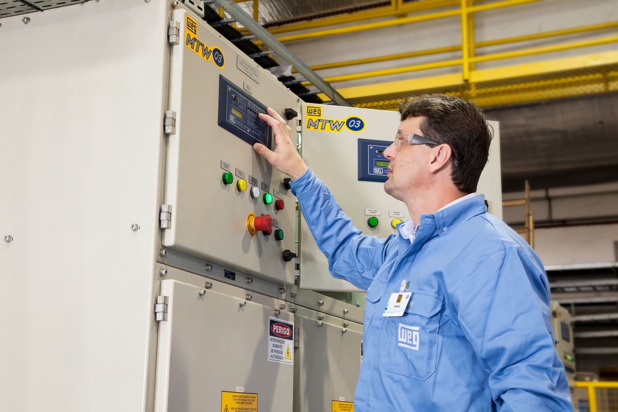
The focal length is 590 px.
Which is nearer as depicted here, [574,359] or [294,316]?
[294,316]

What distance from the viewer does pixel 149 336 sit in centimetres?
166

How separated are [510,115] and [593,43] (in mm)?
1581

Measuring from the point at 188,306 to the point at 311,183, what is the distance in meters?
0.76

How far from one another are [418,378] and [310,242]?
44.2 inches

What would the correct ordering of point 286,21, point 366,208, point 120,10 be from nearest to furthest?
point 120,10, point 366,208, point 286,21

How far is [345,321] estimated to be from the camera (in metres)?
3.05

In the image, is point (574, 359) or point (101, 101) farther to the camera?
point (574, 359)

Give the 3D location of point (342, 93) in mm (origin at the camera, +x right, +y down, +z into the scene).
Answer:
(261, -887, 4645)

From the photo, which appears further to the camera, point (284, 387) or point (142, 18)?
point (284, 387)

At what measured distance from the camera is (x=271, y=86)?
2.49 meters

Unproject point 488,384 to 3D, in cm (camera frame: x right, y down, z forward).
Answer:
(47, 47, 156)

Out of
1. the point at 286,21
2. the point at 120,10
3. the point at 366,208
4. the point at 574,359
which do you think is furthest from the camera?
the point at 574,359

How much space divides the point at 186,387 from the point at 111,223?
0.54 metres

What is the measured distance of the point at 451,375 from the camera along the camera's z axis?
1.56m

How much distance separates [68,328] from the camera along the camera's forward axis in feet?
5.72

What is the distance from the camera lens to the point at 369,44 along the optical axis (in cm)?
505

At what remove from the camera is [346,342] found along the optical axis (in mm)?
2949

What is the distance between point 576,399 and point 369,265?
5.20 metres

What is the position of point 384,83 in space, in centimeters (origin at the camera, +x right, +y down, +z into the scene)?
(59, -96, 463)

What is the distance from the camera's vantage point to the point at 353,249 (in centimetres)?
233

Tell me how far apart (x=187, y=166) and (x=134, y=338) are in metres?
0.55

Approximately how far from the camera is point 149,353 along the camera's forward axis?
166 cm
